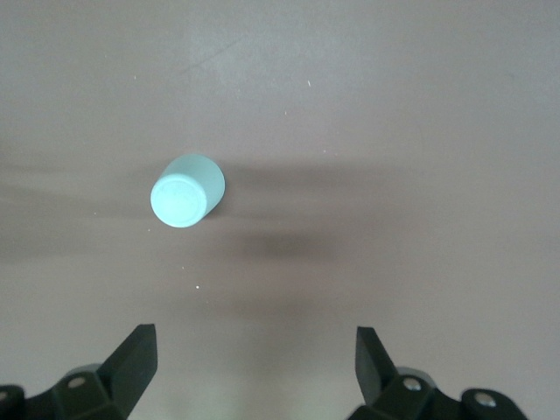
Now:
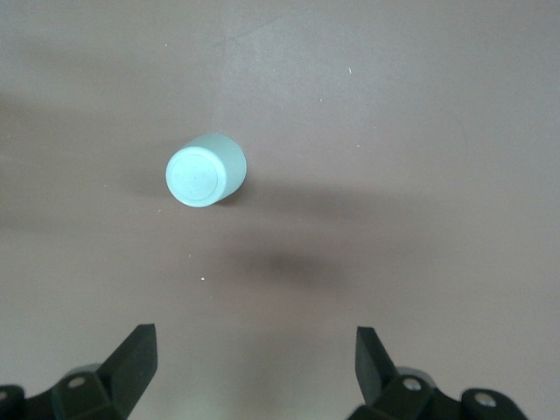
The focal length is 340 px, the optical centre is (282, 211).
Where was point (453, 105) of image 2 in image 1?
[407, 104]
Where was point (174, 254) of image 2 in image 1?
[168, 267]
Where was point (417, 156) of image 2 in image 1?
[380, 154]
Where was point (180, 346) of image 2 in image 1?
[185, 350]
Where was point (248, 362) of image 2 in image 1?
[249, 356]
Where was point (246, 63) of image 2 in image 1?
[212, 86]
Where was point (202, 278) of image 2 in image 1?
[197, 287]
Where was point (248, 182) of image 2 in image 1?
[228, 194]
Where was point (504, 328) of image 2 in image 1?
[475, 297]
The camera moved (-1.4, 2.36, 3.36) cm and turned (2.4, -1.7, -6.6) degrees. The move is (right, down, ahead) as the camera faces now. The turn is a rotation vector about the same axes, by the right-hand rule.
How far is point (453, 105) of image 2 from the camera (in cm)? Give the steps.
Match in image 1: (407, 104)
Lens distortion: small
Corrected for the turn = (407, 104) rotated by (-2.4, 1.7, 6.6) degrees = (428, 134)
Disparity in y = 134 - 105 = 29 px
Pixels from centre = 134 - 211 = -77 px
Depth = (focal length × move down - pixels from centre × move ahead) / disparity = (340 × 2.36 - (-77) × 3.36) / 29 = (802.4 - (-258.72)) / 29 = 1061.12 / 29 = 36.6 cm
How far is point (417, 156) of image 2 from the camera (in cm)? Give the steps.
Match in image 1: (380, 154)
Lens distortion: small
Corrected for the turn = (380, 154) rotated by (-2.4, 1.7, 6.6) degrees = (396, 180)
Disparity in y = 180 - 156 = 24 px
Pixels from centre = 180 - 211 = -31 px
Depth = (focal length × move down - pixels from centre × move ahead) / disparity = (340 × 2.36 - (-31) × 3.36) / 24 = (802.4 - (-104.16)) / 24 = 906.56 / 24 = 37.8 cm
